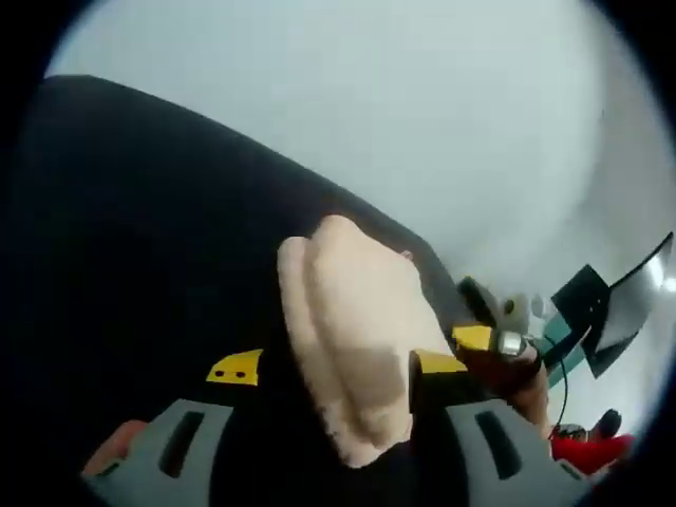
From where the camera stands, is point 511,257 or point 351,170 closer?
point 351,170

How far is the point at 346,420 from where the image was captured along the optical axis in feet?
0.326

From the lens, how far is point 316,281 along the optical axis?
0.143 metres

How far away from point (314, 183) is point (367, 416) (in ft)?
1.127

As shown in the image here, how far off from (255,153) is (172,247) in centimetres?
22.0

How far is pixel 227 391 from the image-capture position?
0.218 feet

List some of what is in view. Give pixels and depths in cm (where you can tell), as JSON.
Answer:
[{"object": "black table", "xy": [137, 243]}, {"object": "white wall", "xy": [349, 95], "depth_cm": 30.9}, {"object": "peach towel", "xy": [354, 317], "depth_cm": 13.3}]

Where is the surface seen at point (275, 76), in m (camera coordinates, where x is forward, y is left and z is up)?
(0.248, 0.103, 0.271)

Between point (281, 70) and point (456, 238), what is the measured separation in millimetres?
792

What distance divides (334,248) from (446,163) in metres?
0.474

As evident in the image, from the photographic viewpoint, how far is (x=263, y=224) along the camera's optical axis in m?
0.206

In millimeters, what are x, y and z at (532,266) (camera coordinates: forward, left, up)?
(1596, -1855, -116)

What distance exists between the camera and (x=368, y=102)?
32.8cm

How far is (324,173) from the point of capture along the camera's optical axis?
1.396 ft

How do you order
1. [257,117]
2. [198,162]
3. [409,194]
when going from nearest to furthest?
[198,162] < [257,117] < [409,194]

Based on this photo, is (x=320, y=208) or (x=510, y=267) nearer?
(x=320, y=208)

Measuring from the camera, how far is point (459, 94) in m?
0.336

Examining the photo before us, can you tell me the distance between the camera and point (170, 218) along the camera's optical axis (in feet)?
0.427
